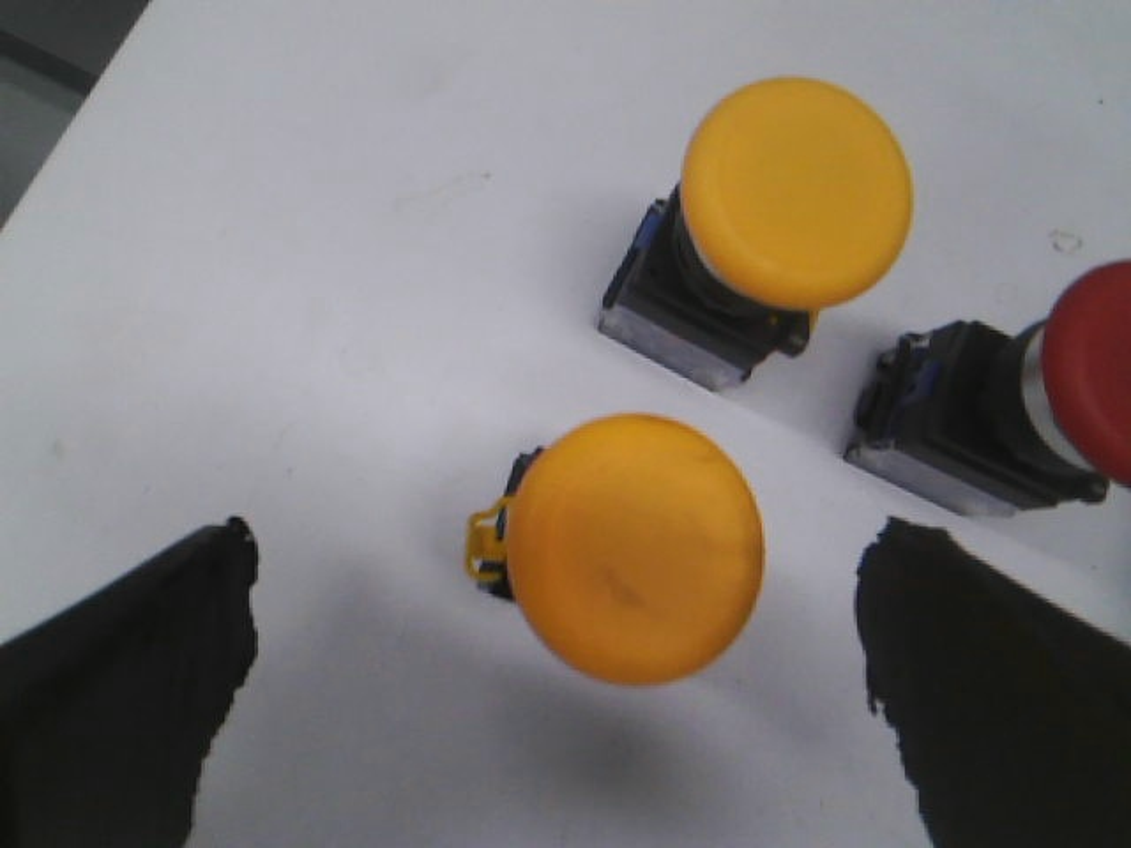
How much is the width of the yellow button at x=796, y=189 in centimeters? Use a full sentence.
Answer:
To grasp the yellow button at x=796, y=189, the gripper must open about 3.7cm.
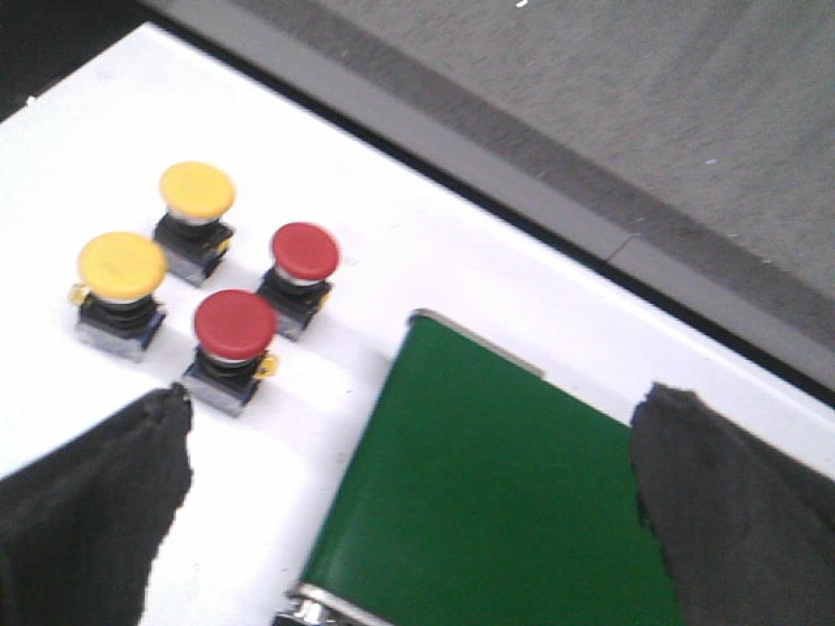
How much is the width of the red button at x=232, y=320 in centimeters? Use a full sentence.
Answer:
To grasp the red button at x=232, y=320, the gripper must open about 3.7cm.
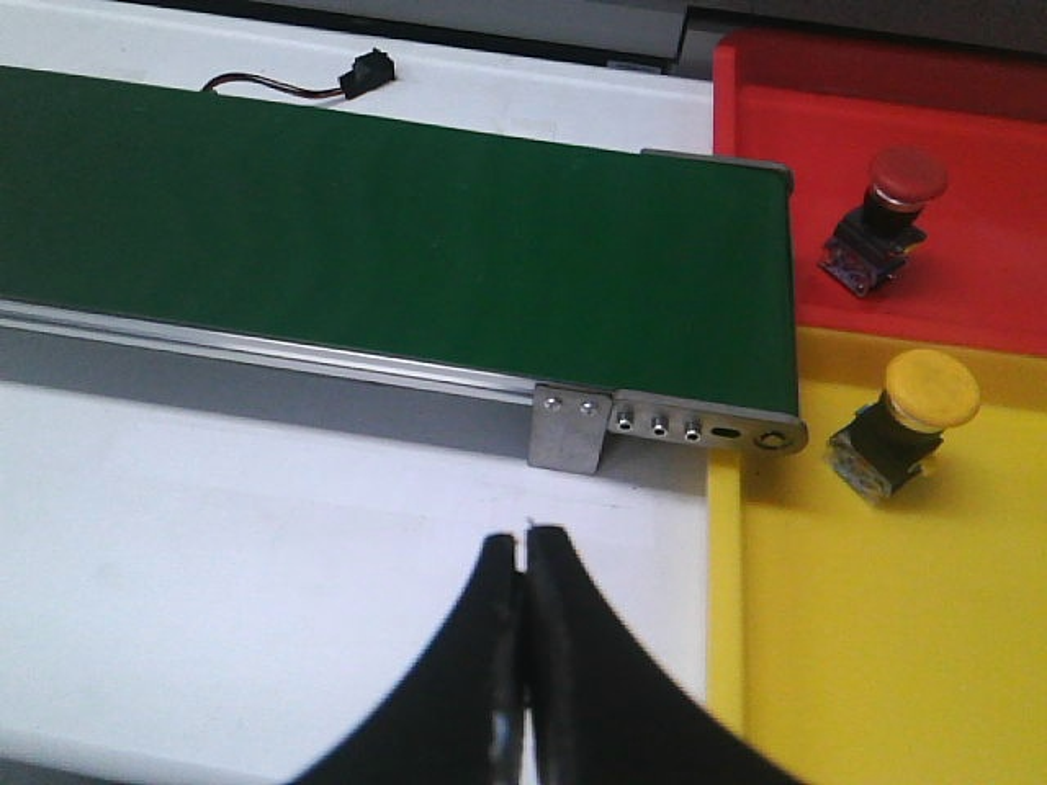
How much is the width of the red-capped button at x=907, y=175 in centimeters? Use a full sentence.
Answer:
To grasp the red-capped button at x=907, y=175, the gripper must open about 3.6cm.
